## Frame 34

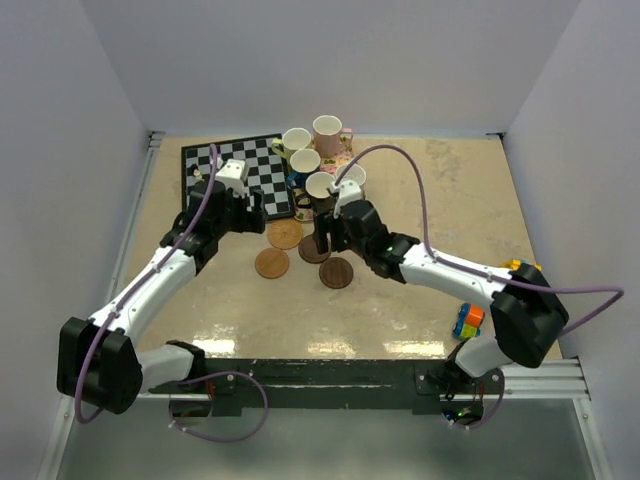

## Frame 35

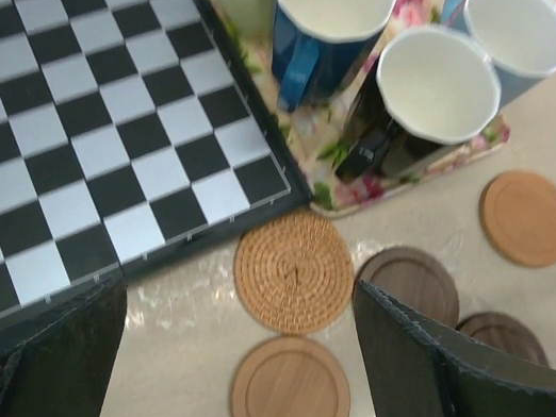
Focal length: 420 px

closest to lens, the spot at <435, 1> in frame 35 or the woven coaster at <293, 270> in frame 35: woven coaster at <293, 270> in frame 35
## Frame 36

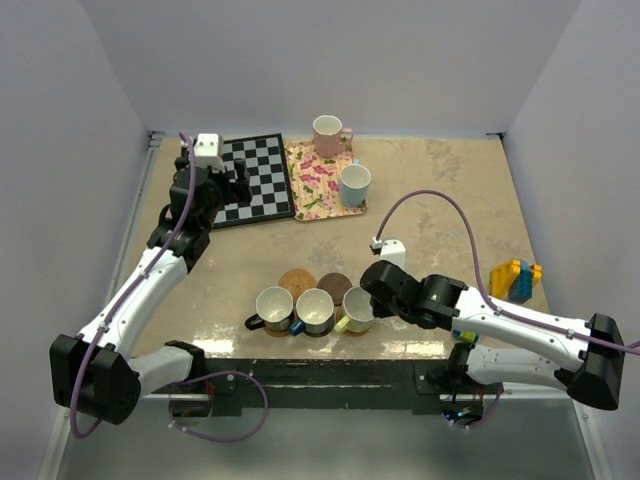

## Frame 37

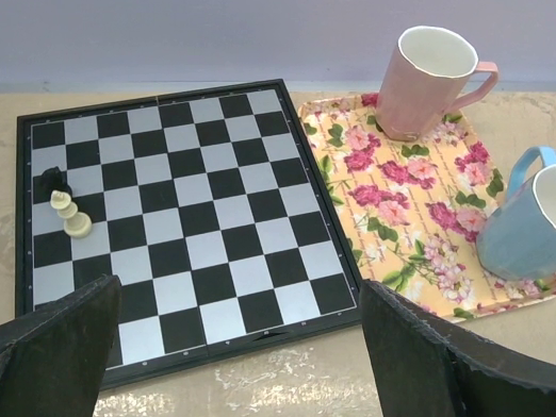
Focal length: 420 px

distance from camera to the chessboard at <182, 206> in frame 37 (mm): 422
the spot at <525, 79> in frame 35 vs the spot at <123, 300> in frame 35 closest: spot at <123, 300> in frame 35
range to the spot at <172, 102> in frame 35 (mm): 342
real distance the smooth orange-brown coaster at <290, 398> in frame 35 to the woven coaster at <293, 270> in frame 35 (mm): 96
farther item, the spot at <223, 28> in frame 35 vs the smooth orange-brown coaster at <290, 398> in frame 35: spot at <223, 28> in frame 35
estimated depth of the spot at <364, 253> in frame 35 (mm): 351
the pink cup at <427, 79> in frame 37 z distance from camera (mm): 422
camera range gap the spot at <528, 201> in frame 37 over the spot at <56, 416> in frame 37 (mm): 261
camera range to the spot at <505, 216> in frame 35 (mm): 378
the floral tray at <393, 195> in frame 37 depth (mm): 477
